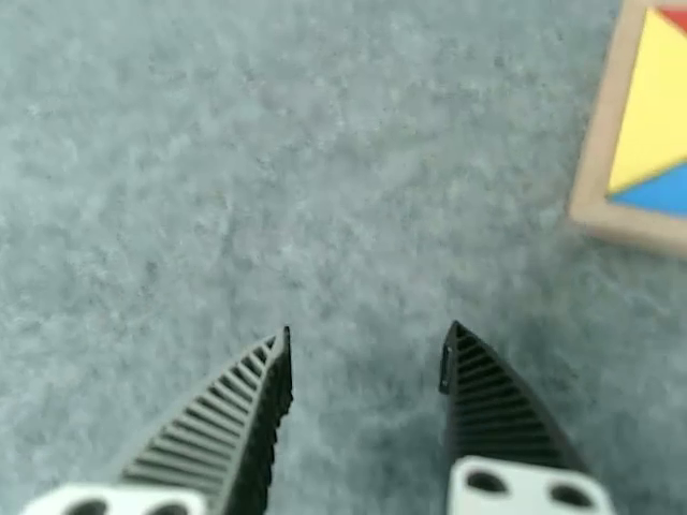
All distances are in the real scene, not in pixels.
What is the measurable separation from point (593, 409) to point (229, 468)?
0.107 meters

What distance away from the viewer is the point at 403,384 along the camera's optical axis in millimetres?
146

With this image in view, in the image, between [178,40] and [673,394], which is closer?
[673,394]

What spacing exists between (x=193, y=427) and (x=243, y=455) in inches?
0.44

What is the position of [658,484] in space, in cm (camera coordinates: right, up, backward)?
(8.8, -6.3, -13.0)

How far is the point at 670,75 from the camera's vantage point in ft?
0.528

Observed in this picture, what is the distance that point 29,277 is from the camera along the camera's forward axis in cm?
17.7

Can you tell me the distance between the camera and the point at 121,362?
0.158 metres

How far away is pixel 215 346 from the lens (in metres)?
0.157

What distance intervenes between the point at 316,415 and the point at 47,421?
3.41 inches

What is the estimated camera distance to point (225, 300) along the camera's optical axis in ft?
0.529

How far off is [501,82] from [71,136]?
0.168 m

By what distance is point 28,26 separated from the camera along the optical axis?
23.0cm

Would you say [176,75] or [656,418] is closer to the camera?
[656,418]

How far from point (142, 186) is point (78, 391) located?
72 millimetres

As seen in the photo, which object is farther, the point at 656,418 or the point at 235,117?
the point at 235,117

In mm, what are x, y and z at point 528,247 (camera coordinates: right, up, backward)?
(63, 1, -156)

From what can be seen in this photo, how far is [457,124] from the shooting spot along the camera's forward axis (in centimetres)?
17.8

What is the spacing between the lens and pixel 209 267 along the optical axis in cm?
16.4

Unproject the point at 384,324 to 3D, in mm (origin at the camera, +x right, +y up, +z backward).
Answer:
(16, -23, -152)

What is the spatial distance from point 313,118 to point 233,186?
0.040 meters
